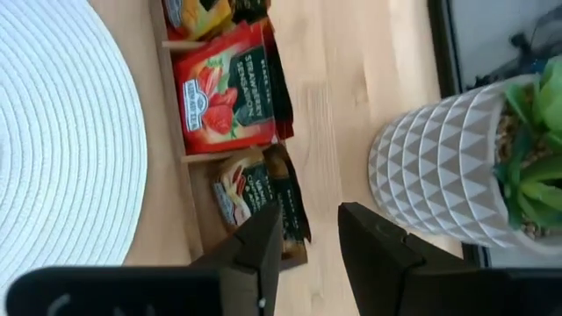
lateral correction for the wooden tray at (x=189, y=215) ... left
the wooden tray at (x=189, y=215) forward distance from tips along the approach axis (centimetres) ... 9.5
